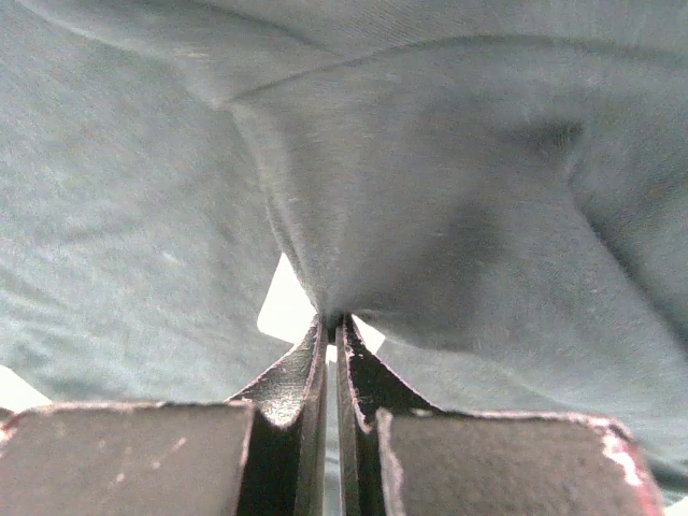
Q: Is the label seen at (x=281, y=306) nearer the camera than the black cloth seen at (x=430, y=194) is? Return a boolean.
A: False
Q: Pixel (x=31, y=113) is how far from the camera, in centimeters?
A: Roughly 14 centimeters.
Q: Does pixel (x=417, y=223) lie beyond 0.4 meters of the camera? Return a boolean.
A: False
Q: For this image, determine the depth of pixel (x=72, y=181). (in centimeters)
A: Roughly 16 centimeters.
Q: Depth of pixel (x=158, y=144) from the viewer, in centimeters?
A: Roughly 14 centimeters.
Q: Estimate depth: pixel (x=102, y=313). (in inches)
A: Roughly 8 inches.
